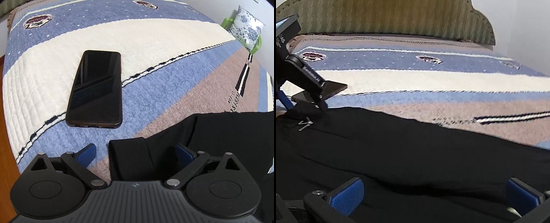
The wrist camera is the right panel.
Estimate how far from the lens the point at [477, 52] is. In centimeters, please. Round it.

147 centimeters.

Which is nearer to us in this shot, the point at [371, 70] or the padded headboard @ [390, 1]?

The point at [371, 70].

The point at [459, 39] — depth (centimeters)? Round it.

198 centimeters.

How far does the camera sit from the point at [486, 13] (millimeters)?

2007 millimeters.

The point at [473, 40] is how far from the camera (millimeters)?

2041 millimeters.

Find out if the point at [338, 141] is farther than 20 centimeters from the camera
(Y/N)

Y.

